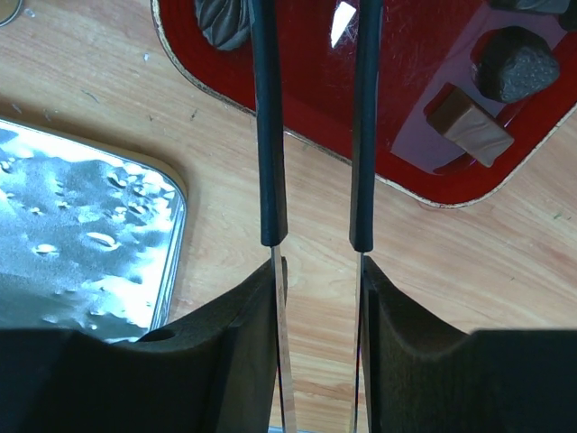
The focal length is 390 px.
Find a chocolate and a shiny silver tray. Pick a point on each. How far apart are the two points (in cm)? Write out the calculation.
Chocolate: pixel (460, 121), depth ≈ 17.0 cm
Shiny silver tray: pixel (73, 212), depth ≈ 18.8 cm
Gap across the image ≈ 18.7 cm
Depth gap = 18.8 - 17.0 = 1.8 cm
Distance = sqrt(gap across the image^2 + depth gap^2) = sqrt(18.7^2 + 1.8^2) = 18.8 cm
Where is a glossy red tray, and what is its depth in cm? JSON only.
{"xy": [434, 31], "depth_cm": 16.1}
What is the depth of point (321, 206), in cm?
20.9
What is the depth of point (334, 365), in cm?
29.7
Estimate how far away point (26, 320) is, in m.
0.22
